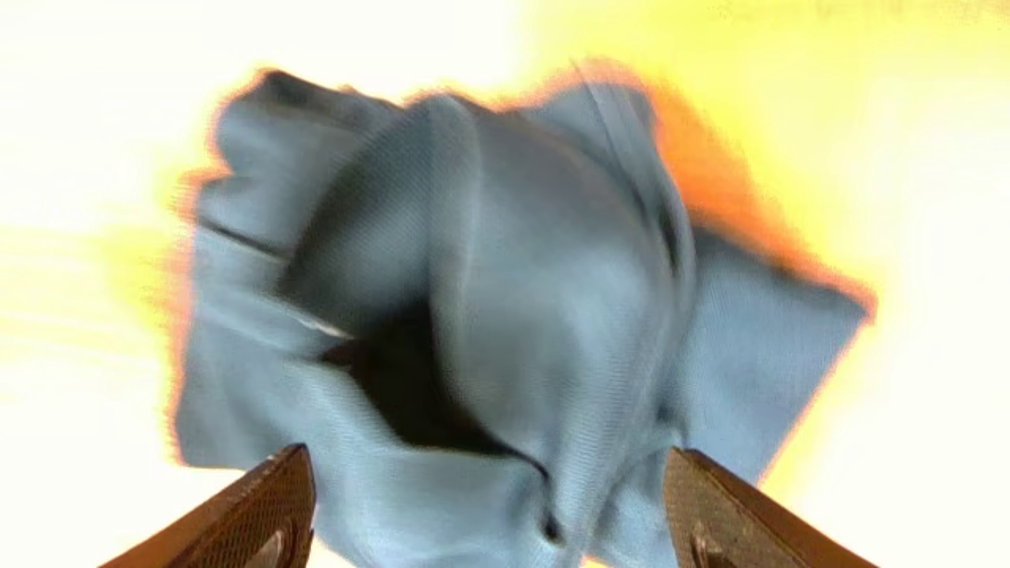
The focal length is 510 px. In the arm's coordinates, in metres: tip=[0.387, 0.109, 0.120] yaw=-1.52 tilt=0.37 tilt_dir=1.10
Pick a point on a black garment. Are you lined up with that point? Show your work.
Black garment: pixel (559, 278)
Spot straight below the gripper: (578, 334)
Offset right in the image: about -0.007 m
Offset up in the image: about 0.018 m
Image right, in the arm's axes = (cos(yaw), sin(yaw)) = (cos(-1.52), sin(-1.52)) = (0.051, -0.999)
Image up, in the arm's axes = (-sin(yaw), cos(yaw)) = (0.999, 0.051)
Move = offset right * image right + offset up * image up = -0.007 * (0.051, -0.999) + 0.018 * (0.999, 0.051) = (0.018, 0.008) m
Goal = tip + move = (0.387, 0.109) + (0.018, 0.008) = (0.405, 0.117) m
Length of the move = sqrt(0.018^2 + 0.008^2) = 0.01970 m
Lined up (within 0.02 m)? 0.01970 < 0.02, so yes
